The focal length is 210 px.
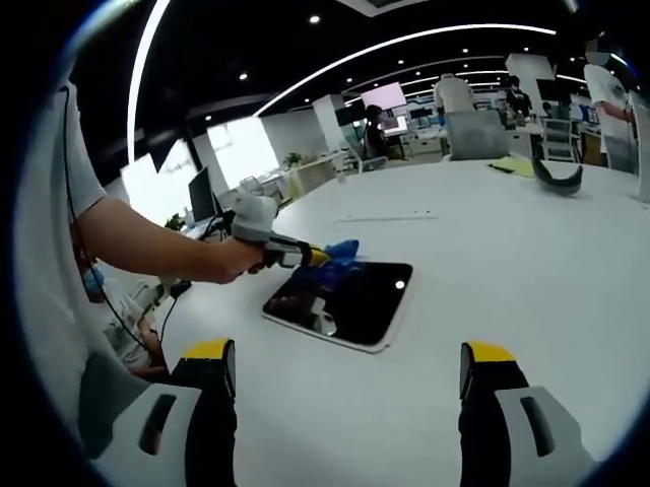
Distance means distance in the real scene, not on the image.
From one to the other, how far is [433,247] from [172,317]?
0.67 m

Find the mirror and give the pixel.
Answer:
(350, 301)

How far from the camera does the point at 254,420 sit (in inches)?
6.64

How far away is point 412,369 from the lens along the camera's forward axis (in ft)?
0.59

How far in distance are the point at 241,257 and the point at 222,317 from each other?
0.17m

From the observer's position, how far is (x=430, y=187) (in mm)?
617

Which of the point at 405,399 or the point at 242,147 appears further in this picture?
the point at 242,147

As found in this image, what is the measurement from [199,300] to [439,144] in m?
2.65

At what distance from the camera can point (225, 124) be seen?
402.0 cm

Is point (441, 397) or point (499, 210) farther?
point (499, 210)

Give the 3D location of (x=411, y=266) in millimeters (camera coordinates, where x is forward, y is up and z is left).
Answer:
(316, -27, -112)

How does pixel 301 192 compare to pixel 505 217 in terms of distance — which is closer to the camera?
pixel 505 217

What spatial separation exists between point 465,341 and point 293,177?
4.18m

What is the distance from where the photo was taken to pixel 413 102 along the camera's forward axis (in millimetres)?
4851

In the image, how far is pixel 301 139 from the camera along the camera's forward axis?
5.56m

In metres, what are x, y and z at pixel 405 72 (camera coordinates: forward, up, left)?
(4.254, 4.963, -1.875)

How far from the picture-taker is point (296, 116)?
5.37m

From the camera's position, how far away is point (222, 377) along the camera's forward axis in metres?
0.07
